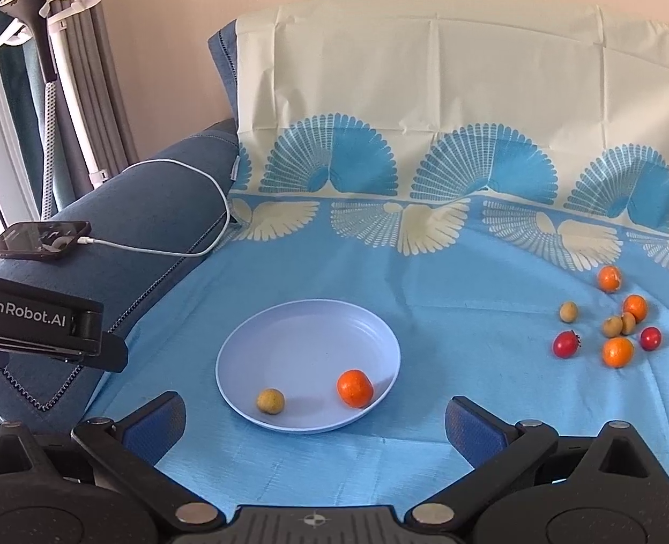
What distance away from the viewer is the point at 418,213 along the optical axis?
673 mm

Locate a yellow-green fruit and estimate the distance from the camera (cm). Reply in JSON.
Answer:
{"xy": [270, 401], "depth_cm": 36.2}

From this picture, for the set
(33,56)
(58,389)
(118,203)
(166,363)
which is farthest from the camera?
(33,56)

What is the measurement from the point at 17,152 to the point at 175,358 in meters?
0.909

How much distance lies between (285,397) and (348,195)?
0.448 metres

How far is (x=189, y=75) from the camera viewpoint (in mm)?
908

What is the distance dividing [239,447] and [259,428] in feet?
0.090

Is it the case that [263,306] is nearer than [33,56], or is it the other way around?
[263,306]

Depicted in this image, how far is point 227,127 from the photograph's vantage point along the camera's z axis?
2.742 ft

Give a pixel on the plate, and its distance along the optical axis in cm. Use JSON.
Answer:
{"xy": [267, 340], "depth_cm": 45.2}

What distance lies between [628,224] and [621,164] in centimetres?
11.7

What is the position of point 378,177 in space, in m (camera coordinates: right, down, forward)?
(0.079, -0.172, 0.714)

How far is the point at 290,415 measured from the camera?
36.4 centimetres

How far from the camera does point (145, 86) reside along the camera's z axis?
947 mm

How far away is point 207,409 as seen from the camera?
38.0cm

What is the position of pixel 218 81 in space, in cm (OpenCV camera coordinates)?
(-28.3, -48.5, 90.3)

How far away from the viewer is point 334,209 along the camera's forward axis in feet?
2.396

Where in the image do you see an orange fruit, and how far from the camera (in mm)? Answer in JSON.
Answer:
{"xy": [355, 387], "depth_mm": 359}

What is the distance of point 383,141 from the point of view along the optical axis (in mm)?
693

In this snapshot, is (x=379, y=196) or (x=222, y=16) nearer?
(x=379, y=196)
